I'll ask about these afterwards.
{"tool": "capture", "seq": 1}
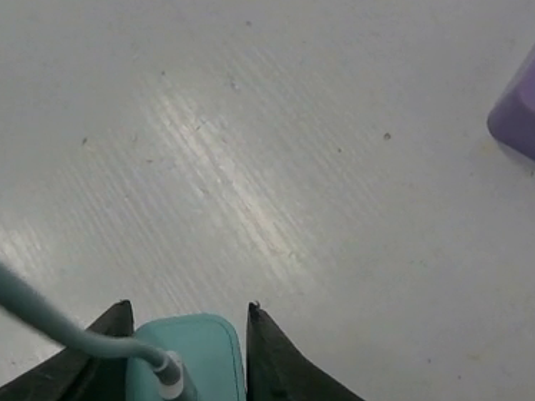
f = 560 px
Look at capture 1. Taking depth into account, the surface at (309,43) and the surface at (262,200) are 8.2 centimeters apart.
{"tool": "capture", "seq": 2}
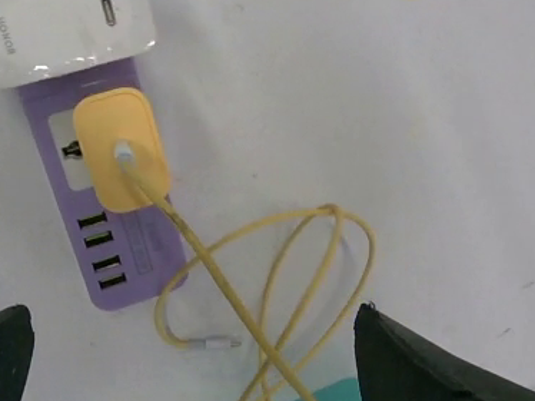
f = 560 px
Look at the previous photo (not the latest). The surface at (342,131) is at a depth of 26.9 centimeters.
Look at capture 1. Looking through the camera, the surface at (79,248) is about 25.2 centimeters away.
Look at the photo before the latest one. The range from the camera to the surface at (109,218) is 25.7 centimeters.
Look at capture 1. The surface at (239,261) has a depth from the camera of 25.1 centimeters.
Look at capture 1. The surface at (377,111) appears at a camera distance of 27.2 centimeters.
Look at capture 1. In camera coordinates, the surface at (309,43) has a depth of 28.3 centimeters.
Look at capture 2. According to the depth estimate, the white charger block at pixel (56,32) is 16.4 centimeters from the camera.
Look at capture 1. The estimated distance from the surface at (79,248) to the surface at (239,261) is 7.5 centimeters.
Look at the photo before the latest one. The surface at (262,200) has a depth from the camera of 25.9 centimeters.
